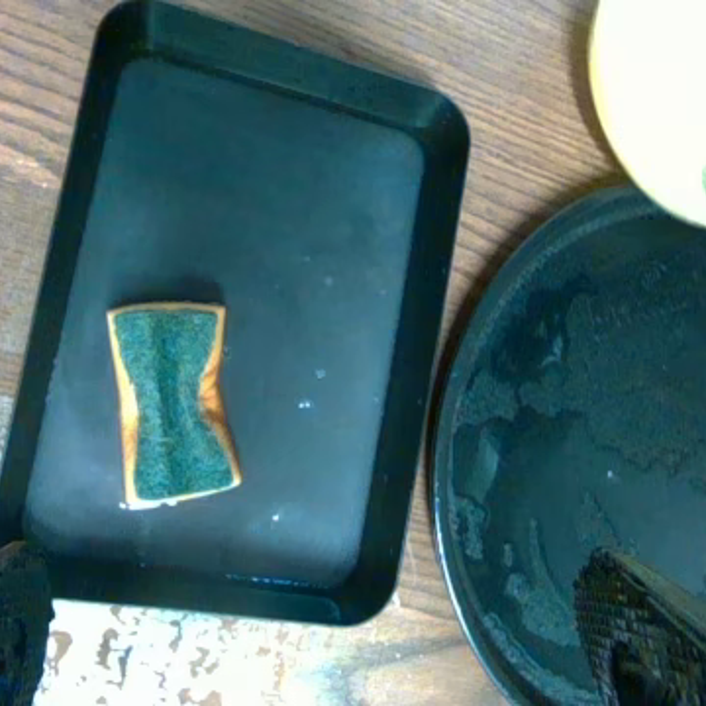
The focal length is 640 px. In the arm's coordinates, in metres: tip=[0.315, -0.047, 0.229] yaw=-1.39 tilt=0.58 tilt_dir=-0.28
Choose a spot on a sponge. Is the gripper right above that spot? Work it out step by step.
Sponge: at (181, 467)
Spot straight below the gripper: (185, 452)
Offset right in the image ~ -0.001 m
Offset up in the image ~ -0.008 m
Image right, in the arm's axes = (cos(yaw), sin(yaw)) = (cos(-1.39), sin(-1.39)) = (0.180, -0.984)
Image up, in the arm's axes = (-sin(yaw), cos(yaw)) = (0.984, 0.180)
Move = offset right * image right + offset up * image up = -0.001 * (0.180, -0.984) + (-0.008) * (0.984, 0.180) = (-0.008, 0.000) m
Target = tip + move = (0.315, -0.047) + (-0.008, 0.000) = (0.307, -0.047) m
Distance to move = sqrt((-0.008)**2 + 0.000**2) = 0.008 m
Lined up (within 0.02 m)? 0.008 < 0.02, so yes
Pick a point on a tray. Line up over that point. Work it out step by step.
Tray: at (267, 167)
Spot straight below the gripper: (185, 452)
Offset right in the image ~ 0.042 m
Offset up in the image ~ 0.146 m
Image right, in the arm's axes = (cos(yaw), sin(yaw)) = (cos(-1.39), sin(-1.39)) = (0.180, -0.984)
Image up, in the arm's axes = (-sin(yaw), cos(yaw)) = (0.984, 0.180)
Move = offset right * image right + offset up * image up = 0.042 * (0.180, -0.984) + 0.146 * (0.984, 0.180) = (0.151, -0.015) m
Target = tip + move = (0.315, -0.047) + (0.151, -0.015) = (0.466, -0.062) m
Distance to move = sqrt(0.151**2 + (-0.015)**2) = 0.152 m
Lined up before the move (within 0.02 m)? 0.152 >= 0.02, so no
